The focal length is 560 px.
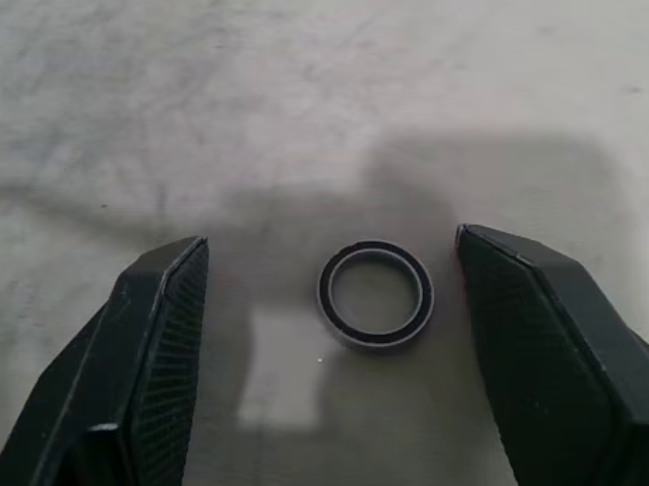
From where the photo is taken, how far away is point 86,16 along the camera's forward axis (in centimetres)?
13.5

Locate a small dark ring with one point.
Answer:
(373,293)

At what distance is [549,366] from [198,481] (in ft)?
0.18

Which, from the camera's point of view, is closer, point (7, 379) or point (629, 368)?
point (629, 368)

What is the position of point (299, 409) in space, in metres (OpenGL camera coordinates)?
(-0.004, -0.028, -0.094)

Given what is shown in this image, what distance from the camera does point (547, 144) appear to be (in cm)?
11.8

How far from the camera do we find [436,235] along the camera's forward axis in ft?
0.36

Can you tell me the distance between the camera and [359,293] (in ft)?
0.34

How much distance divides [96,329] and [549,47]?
0.383 ft

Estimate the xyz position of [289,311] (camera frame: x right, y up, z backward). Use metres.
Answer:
(-0.007, -0.012, -0.102)

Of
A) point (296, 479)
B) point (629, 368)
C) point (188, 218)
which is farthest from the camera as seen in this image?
point (188, 218)

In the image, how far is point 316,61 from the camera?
5.07 inches

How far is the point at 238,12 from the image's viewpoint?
13.6 centimetres

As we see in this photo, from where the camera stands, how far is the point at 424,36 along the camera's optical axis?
13.2cm

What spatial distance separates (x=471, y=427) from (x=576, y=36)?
9.5cm

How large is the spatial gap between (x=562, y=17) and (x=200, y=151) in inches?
3.65

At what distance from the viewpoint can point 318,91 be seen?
125mm

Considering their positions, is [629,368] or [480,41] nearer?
[629,368]
